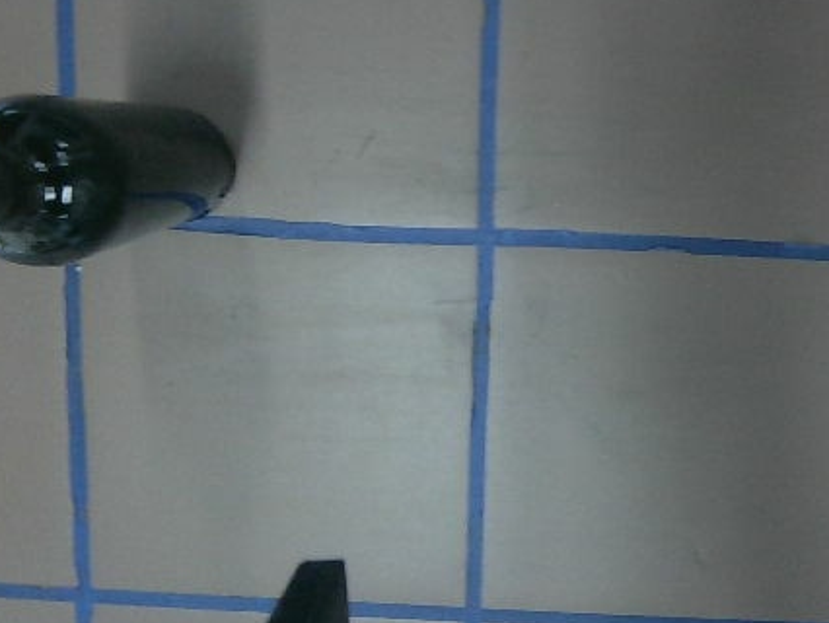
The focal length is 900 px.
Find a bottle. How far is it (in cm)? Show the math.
Position in the image: (49, 180)
Edges: (73, 100), (73, 259)
Size in pixels = 259 - 100 = 159 px
True size ≈ 6.7 cm
Distance = focal length × true size / size in pixels = 900 × 6.7 / 159 = 37.9 cm
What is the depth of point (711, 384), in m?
0.541
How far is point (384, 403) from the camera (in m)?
0.542
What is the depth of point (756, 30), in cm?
51.1
